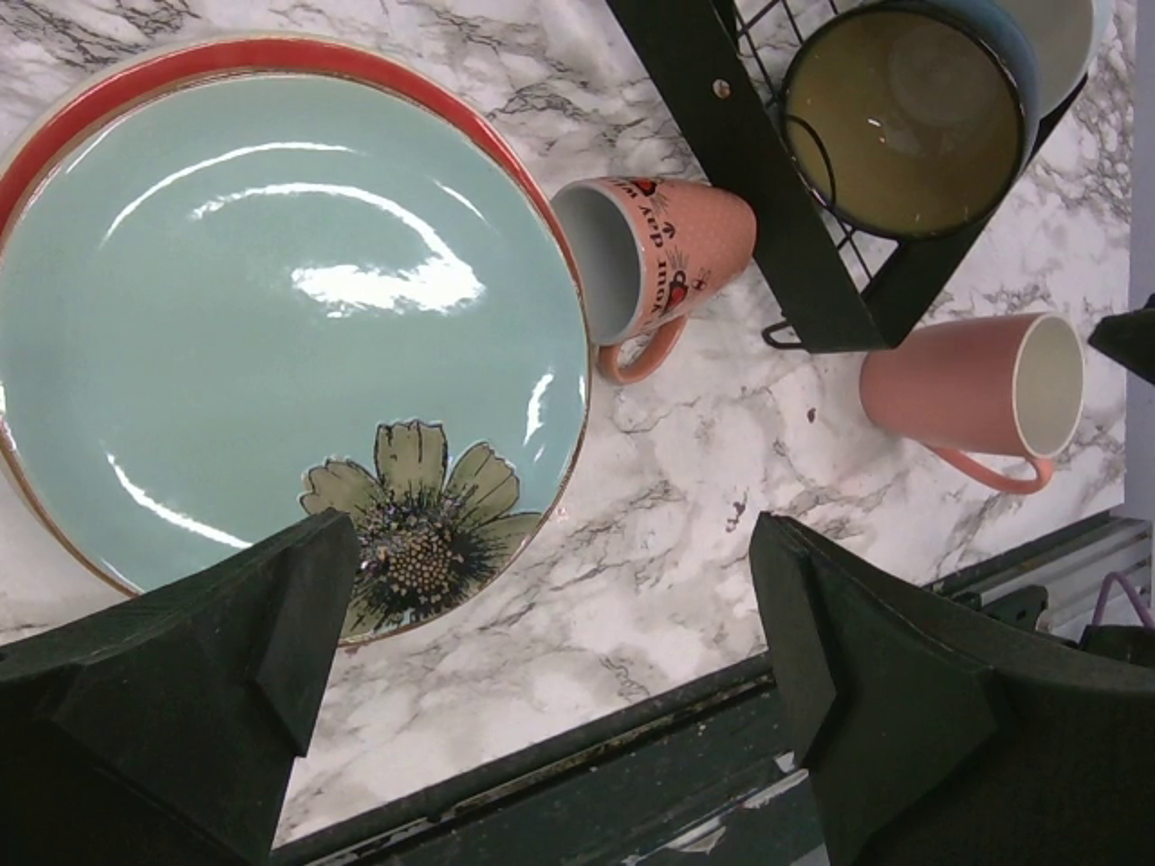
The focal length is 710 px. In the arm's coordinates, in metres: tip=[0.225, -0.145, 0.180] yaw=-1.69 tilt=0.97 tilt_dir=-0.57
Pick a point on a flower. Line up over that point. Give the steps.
Flower: pixel (439, 542)
Going straight down, the gripper lands at: (366, 479)
Gap right in the image ≈ 0.027 m
Gap up in the image ≈ -0.026 m
Image right, in the arm's axes = (cos(yaw), sin(yaw)) = (cos(-1.69), sin(-1.69)) = (-0.119, -0.993)
Image up, in the arm's axes = (-sin(yaw), cos(yaw)) = (0.993, -0.119)
Move = gap right × image right + gap up × image up = 0.027 × (-0.119, -0.993) + (-0.026) × (0.993, -0.119) = (-0.029, -0.024) m
Goal = tip + move = (0.225, -0.145) + (-0.029, -0.024) = (0.196, -0.169) m
Distance to move = √((-0.029)² + (-0.024)²) = 0.038 m
Lined up already (within 0.02 m)? 0.038 ≥ 0.02, so no
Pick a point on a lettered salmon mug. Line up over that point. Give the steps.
Lettered salmon mug: pixel (656, 242)
Going straight down, the gripper lands at: (366, 479)
Gap right in the image ≈ 0.102 m
Gap up in the image ≈ 0.093 m
Image right, in the arm's axes = (cos(yaw), sin(yaw)) = (cos(-1.69), sin(-1.69)) = (-0.119, -0.993)
Image up, in the arm's axes = (-sin(yaw), cos(yaw)) = (0.993, -0.119)
Move = gap right × image right + gap up × image up = 0.102 × (-0.119, -0.993) + 0.093 × (0.993, -0.119) = (0.080, -0.112) m
Goal = tip + move = (0.225, -0.145) + (0.080, -0.112) = (0.305, -0.257) m
Distance to move = √(0.080² + (-0.112)²) = 0.138 m
Lined up already (within 0.02 m)? 0.138 ≥ 0.02, so no
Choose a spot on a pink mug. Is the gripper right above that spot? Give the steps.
Pink mug: pixel (988, 386)
Going straight down, the gripper lands at: (366, 479)
Gap right in the image ≈ 0.318 m
Gap up in the image ≈ 0.039 m
Image right, in the arm's axes = (cos(yaw), sin(yaw)) = (cos(-1.69), sin(-1.69)) = (-0.119, -0.993)
Image up, in the arm's axes = (-sin(yaw), cos(yaw)) = (0.993, -0.119)
Move = gap right × image right + gap up × image up = 0.318 × (-0.119, -0.993) + 0.039 × (0.993, -0.119) = (0.001, -0.320) m
Goal = tip + move = (0.225, -0.145) + (0.001, -0.320) = (0.226, -0.465) m
Distance to move = √(0.001² + (-0.320)²) = 0.320 m
Lined up (within 0.02 m)? 0.320 ≥ 0.02, so no
